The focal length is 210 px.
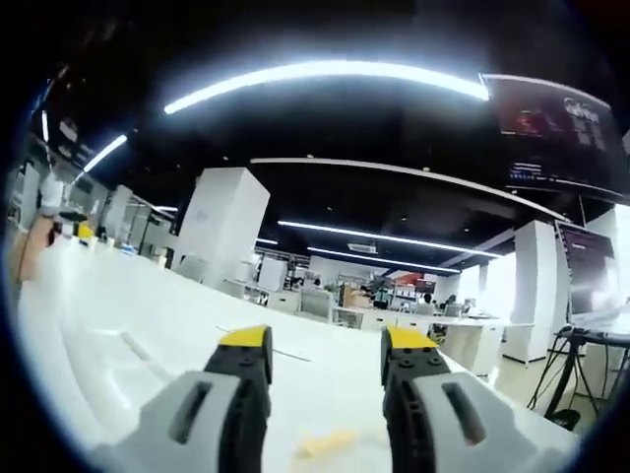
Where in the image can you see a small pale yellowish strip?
(329, 444)

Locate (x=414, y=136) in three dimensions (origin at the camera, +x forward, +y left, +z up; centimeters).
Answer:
(223.1, -111.6, 130.3)

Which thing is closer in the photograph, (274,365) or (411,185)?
(274,365)

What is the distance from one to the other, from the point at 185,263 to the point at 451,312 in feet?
17.60

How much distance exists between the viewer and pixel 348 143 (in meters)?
2.66

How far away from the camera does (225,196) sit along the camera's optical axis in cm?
309.2

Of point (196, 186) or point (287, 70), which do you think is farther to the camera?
point (196, 186)

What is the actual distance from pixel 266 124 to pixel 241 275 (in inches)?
86.66

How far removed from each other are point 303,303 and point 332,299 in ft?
1.26

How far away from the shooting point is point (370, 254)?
16.904ft

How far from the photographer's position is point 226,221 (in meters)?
2.96

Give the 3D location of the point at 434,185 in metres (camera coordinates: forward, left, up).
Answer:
(2.949, -1.737, 0.861)

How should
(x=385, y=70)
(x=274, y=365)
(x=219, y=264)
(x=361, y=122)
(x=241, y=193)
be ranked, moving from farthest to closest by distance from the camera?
(x=241, y=193), (x=219, y=264), (x=361, y=122), (x=385, y=70), (x=274, y=365)

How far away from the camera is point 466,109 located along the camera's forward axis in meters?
1.56

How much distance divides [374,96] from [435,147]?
1087 mm

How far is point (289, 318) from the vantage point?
95.9 cm

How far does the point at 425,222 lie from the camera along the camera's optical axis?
4.10 m

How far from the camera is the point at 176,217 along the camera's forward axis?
10.790 ft
